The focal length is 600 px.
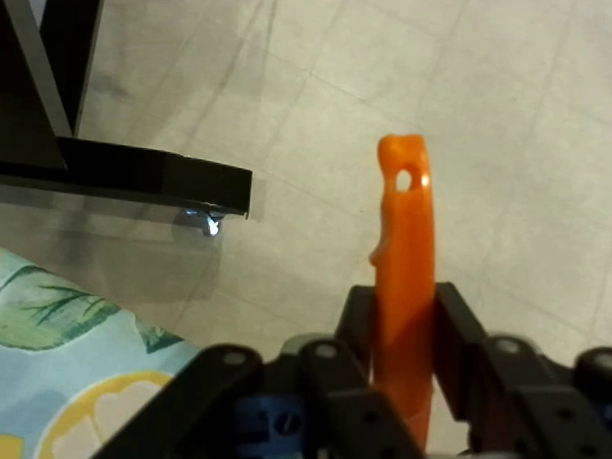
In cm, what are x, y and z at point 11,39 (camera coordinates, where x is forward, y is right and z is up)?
(56.4, -27.6, 17.8)

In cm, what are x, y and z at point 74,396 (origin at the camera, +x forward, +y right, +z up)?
(20.3, -8.0, -5.7)

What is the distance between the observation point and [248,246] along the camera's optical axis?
1.041m

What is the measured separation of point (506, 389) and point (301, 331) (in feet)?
2.989

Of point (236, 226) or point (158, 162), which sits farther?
point (236, 226)

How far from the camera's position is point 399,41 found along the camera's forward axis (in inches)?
49.83

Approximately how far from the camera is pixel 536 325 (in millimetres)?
1100

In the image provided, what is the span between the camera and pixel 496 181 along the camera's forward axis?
3.907 feet

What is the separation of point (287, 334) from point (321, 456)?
2.941 ft

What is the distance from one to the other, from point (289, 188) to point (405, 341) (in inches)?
37.31

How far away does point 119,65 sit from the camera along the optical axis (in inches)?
44.03

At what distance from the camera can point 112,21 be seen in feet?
3.783

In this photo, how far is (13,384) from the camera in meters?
0.200

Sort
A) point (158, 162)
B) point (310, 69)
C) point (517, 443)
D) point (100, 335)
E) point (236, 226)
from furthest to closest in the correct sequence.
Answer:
point (310, 69)
point (236, 226)
point (158, 162)
point (100, 335)
point (517, 443)

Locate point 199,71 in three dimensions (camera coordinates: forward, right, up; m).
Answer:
(1.149, -0.203, 0.300)

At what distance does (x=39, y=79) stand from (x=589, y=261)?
1.008 meters

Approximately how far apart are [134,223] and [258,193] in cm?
22.3

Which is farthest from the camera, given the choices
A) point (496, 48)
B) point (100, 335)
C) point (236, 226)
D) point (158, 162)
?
point (496, 48)

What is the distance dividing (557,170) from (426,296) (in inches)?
46.50

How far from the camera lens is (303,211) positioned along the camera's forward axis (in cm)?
108.7

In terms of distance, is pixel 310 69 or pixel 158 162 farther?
pixel 310 69

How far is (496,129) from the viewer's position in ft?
4.058

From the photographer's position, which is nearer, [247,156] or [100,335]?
[100,335]
